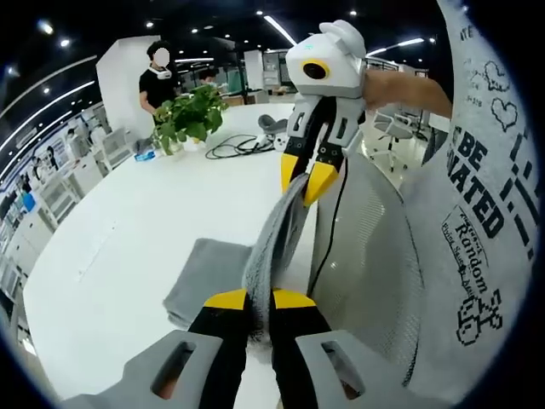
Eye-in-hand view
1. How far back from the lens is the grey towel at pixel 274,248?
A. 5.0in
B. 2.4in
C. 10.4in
A. 5.0in
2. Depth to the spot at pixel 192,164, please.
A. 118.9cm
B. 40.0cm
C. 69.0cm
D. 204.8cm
C. 69.0cm
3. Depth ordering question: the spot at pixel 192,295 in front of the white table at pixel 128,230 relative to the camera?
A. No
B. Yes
B. Yes
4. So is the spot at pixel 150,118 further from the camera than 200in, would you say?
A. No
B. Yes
A. No
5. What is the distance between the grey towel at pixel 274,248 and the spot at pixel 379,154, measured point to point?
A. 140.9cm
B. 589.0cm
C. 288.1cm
C. 288.1cm
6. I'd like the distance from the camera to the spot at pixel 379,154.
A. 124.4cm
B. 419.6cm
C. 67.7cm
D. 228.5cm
D. 228.5cm
